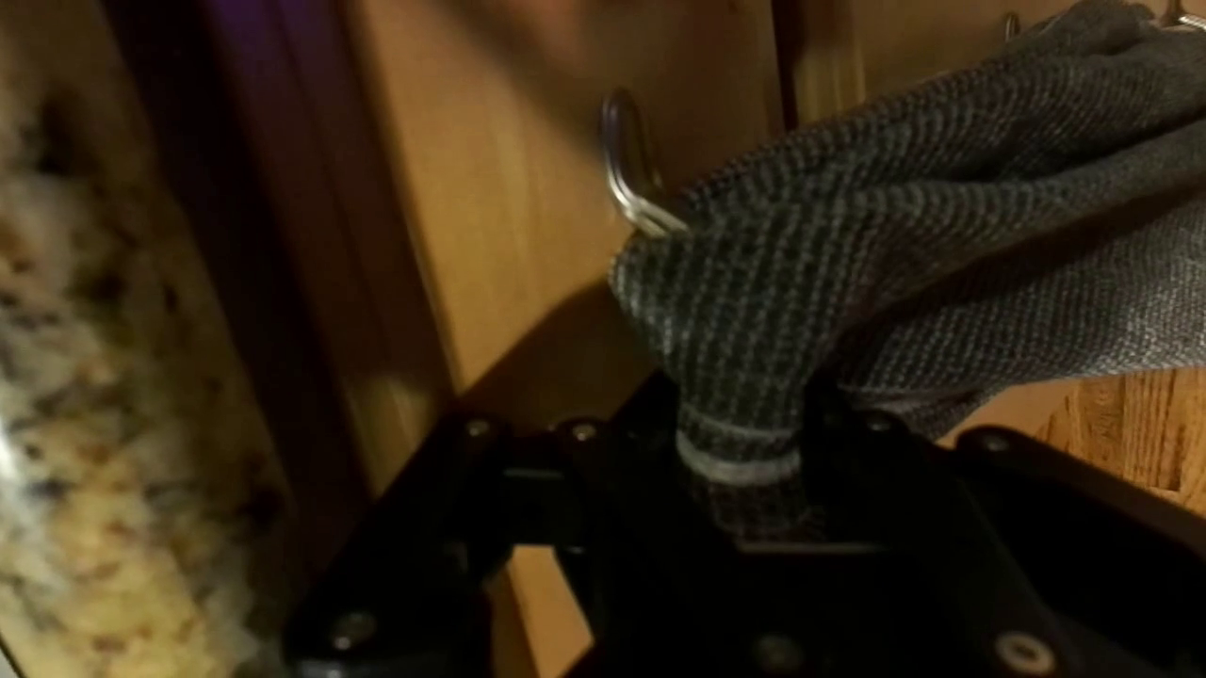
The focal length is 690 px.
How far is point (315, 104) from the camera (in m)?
0.107
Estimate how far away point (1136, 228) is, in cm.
17.9
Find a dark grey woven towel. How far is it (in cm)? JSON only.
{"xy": [944, 250], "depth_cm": 13.9}
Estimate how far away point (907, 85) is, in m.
0.243
